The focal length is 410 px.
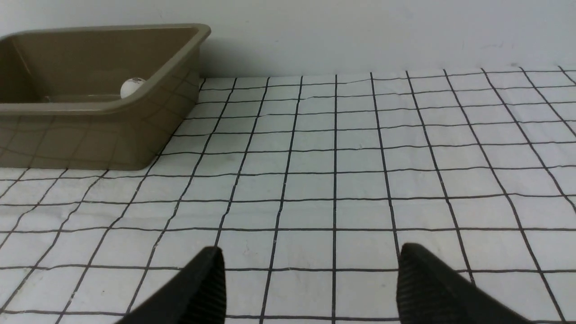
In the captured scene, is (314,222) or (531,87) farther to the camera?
(531,87)

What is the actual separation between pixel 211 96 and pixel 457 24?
336 millimetres

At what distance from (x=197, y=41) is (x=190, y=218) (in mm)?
222

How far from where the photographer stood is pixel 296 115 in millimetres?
497

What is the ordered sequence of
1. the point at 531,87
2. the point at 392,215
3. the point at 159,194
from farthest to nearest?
the point at 531,87
the point at 159,194
the point at 392,215

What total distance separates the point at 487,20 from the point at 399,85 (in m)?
0.133

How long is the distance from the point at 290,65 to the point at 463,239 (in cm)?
36.5

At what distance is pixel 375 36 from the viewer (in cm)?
54.6

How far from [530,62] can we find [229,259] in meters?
0.475

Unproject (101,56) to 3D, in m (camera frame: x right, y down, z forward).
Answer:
(-0.266, -0.153, 0.559)

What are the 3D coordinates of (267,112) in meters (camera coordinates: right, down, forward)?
(-0.037, -0.072, 0.513)

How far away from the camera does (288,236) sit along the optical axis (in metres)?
0.334

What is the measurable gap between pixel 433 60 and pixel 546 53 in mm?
141

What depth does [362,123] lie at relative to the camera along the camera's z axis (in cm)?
46.8

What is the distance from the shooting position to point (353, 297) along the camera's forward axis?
0.282 meters

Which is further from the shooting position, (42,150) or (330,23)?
(330,23)

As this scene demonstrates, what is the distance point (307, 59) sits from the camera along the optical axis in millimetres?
577

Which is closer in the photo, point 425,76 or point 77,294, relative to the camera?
point 77,294

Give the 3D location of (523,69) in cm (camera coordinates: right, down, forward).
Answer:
(29.6, -13.1, 53.7)

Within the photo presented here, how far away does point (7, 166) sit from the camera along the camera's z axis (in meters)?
0.464

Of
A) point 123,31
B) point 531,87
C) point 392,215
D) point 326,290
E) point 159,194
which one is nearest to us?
point 326,290

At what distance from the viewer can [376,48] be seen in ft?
1.824

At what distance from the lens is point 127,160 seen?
1.376ft
